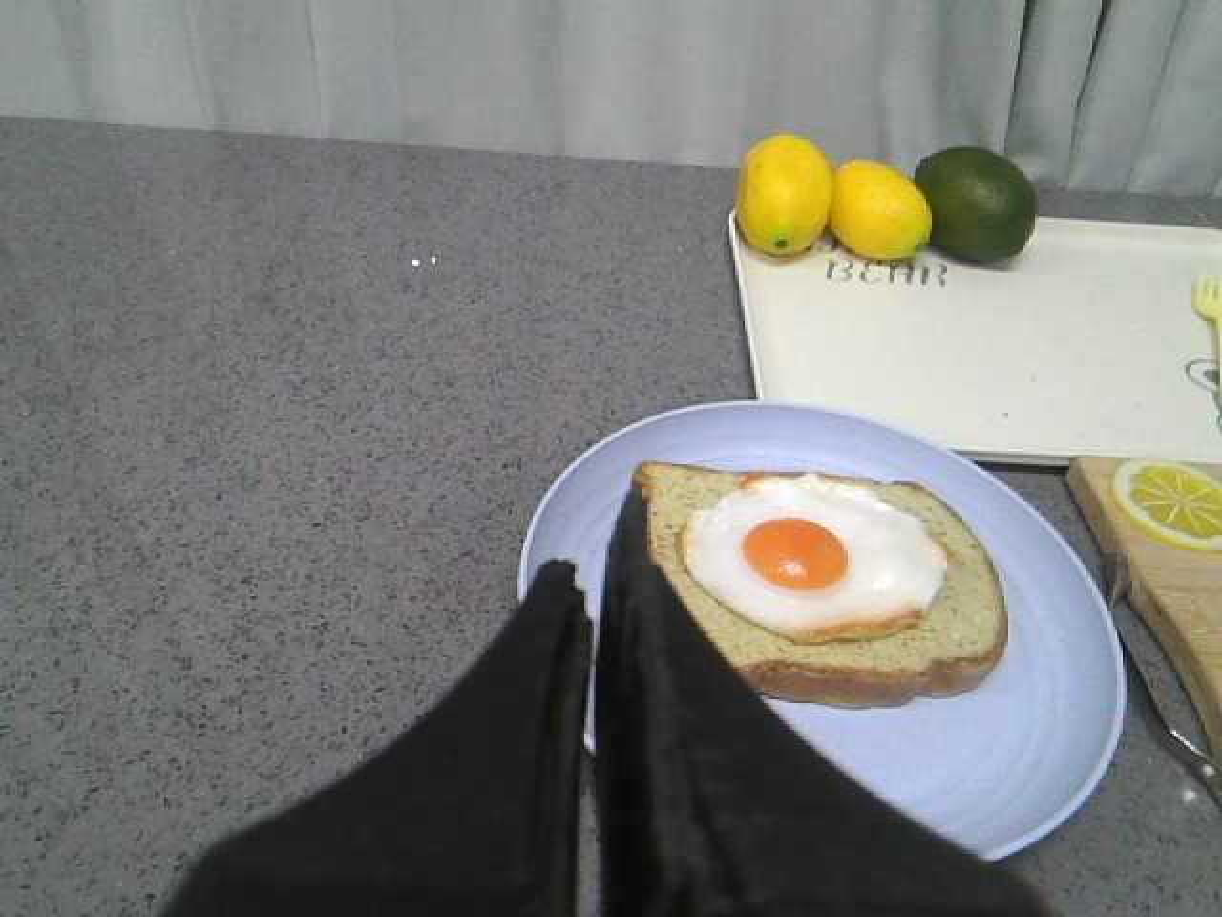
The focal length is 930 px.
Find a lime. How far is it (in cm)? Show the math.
Pixel: (982, 199)
Endpoints: (965, 146), (993, 259)
Size in the image = sqrt((993 - 965)^2 + (259 - 146)^2) = 116 px
True size ≈ 7.7 cm
Depth = focal length * true size / size in the image = 930 * 7.7 / 116 = 61.7 cm
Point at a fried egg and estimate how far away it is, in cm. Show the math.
Pixel: (808, 554)
Endpoints: (716, 503), (922, 616)
Size in the image = sqrt((922 - 716)^2 + (616 - 503)^2) = 235 px
True size ≈ 9.1 cm
Depth = focal length * true size / size in the image = 930 * 9.1 / 235 = 36.0 cm
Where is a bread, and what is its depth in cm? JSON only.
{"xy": [940, 658], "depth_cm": 34.8}
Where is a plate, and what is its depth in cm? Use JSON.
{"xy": [990, 765], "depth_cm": 33.8}
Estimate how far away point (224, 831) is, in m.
0.30
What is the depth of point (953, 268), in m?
0.62
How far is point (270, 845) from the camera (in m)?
0.06
